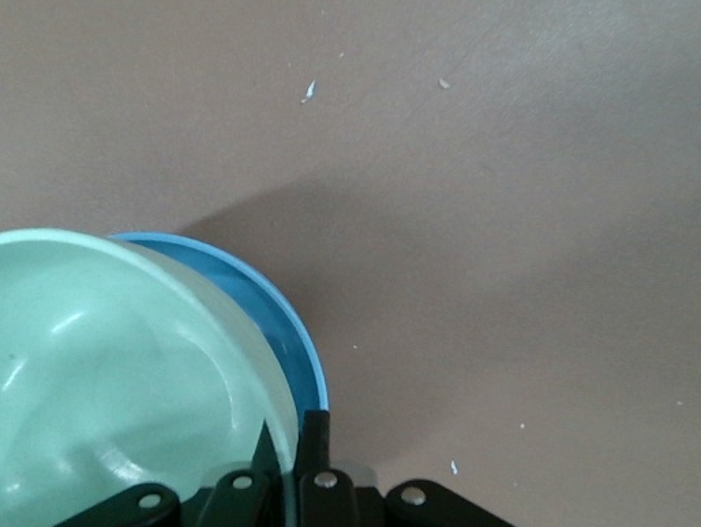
[request] Estimate the camera's range to the point at (68, 411). In millimetres, please. Answer in JSON.
[reply] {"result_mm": 186}
[request] How far away from the viewer does the point at (396, 115) sit in millimetres? Answer in JSON.
[reply] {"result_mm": 224}
[request] Report the depth value at the green bowl at (71, 381). In millimetres, please. Answer in JSON.
[reply] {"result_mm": 185}
